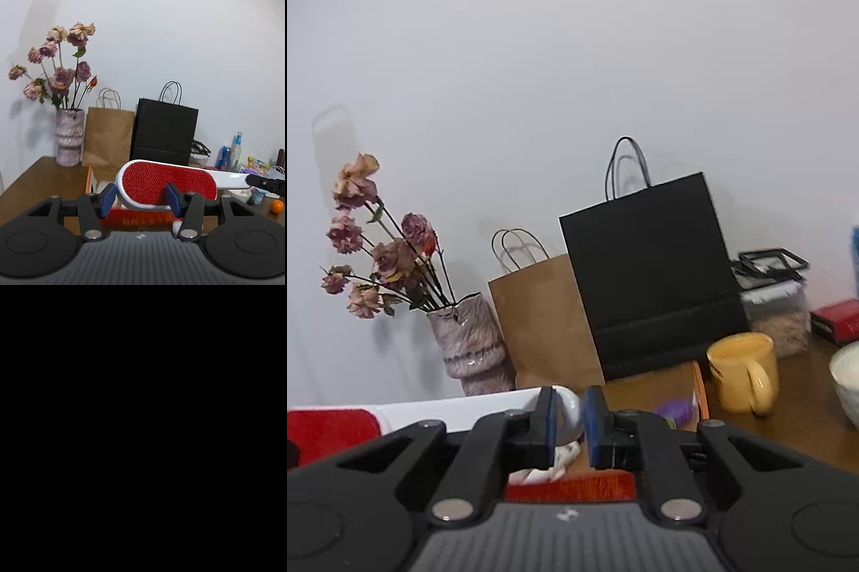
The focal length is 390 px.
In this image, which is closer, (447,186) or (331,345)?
(447,186)

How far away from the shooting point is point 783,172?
605 mm

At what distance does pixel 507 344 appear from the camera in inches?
31.39

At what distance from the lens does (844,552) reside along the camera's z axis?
3.6 centimetres

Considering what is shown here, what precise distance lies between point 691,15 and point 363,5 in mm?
917

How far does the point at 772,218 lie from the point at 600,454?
665mm

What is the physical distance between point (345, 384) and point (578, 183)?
98.2cm

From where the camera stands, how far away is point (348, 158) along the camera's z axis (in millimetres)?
903

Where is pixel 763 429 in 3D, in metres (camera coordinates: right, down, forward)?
(0.231, 0.170, 0.409)

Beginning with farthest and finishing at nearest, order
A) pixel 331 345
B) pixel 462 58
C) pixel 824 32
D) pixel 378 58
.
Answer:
pixel 331 345 > pixel 378 58 > pixel 462 58 > pixel 824 32

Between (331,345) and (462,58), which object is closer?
(462,58)

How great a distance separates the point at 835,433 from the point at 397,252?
0.719 metres

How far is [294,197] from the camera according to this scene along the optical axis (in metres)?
1.012

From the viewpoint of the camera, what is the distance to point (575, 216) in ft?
2.097

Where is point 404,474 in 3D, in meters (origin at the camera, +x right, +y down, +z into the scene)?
(-0.032, 0.036, 0.063)

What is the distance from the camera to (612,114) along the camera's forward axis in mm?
681

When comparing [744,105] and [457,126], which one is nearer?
[744,105]

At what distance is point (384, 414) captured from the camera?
164 millimetres

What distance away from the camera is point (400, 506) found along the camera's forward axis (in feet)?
0.170

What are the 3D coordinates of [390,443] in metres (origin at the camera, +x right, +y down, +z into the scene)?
(-0.042, 0.036, 0.078)

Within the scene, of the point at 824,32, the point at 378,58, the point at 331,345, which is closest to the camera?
the point at 824,32

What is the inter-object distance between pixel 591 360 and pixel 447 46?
771 mm

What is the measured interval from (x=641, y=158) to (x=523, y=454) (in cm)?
62.9
